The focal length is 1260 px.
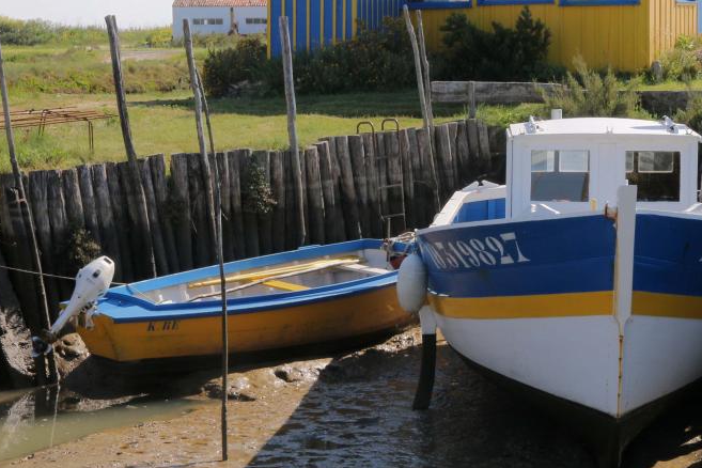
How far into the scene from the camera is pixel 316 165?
1593cm

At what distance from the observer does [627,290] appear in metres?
9.37

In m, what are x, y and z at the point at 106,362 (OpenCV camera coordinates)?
(-2.58, 1.36, 13.23)

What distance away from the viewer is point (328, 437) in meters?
11.2

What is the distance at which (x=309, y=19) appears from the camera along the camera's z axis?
82.2 feet

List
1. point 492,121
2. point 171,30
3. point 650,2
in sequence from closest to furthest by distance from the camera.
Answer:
point 492,121
point 650,2
point 171,30

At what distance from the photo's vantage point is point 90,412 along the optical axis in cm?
1242

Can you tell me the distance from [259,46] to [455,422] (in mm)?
16446

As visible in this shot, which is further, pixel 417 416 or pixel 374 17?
pixel 374 17

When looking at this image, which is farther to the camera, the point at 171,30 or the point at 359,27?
the point at 171,30

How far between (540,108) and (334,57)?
6.44 metres

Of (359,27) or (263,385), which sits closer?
(263,385)

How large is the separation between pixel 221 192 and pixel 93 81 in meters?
19.4

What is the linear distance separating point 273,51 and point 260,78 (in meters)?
0.60

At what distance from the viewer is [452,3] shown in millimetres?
25311

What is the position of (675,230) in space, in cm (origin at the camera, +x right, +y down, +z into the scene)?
(242, -3, 960)

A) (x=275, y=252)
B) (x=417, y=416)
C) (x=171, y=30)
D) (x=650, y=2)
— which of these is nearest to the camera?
(x=417, y=416)

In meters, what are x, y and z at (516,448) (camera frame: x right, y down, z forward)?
(1.36, 1.77, 10.63)

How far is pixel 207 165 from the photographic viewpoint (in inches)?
540

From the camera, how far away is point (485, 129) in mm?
17820

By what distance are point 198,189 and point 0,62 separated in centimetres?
273

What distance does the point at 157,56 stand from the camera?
42.5m

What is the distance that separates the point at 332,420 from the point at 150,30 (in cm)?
6044
